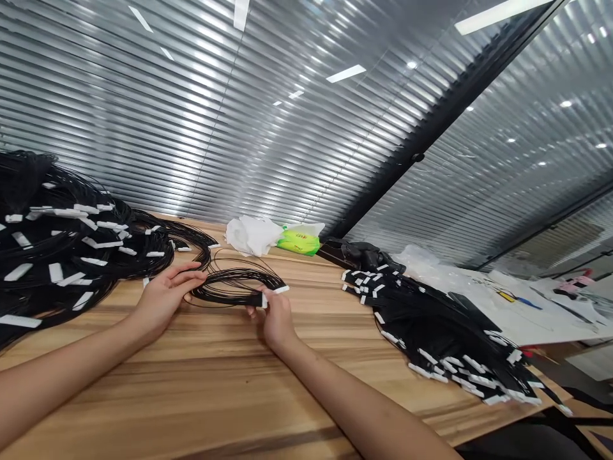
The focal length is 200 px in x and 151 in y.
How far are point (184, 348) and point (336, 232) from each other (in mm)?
673

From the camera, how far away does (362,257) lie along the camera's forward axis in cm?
74.4

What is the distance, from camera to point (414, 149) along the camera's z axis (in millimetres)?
644

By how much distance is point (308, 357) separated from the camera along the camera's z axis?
0.277 metres

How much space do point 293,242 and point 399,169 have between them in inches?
17.17

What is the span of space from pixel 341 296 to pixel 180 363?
0.388m

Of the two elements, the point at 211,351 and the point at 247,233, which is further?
the point at 247,233

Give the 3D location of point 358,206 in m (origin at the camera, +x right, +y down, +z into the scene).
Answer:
(0.177, -0.110, 0.753)

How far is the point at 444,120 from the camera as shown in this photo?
0.608 metres

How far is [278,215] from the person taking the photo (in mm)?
6108

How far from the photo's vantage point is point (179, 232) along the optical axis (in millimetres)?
445

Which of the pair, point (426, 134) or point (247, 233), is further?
point (426, 134)

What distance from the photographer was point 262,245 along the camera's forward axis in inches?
19.91

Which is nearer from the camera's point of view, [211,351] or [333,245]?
[211,351]

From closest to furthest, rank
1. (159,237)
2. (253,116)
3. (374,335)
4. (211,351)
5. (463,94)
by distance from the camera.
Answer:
(211,351) → (159,237) → (374,335) → (463,94) → (253,116)

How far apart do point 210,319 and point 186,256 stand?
18.6 cm

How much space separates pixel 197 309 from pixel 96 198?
0.268m

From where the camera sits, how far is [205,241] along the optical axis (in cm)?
45.6

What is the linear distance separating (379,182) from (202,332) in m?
0.695

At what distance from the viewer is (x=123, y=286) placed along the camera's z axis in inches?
10.68

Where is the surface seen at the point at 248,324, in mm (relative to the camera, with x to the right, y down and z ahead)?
(-98, 209, 325)

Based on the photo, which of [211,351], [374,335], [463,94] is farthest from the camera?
[463,94]

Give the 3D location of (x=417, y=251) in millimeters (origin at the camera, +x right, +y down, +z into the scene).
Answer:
(463, 123, 968)
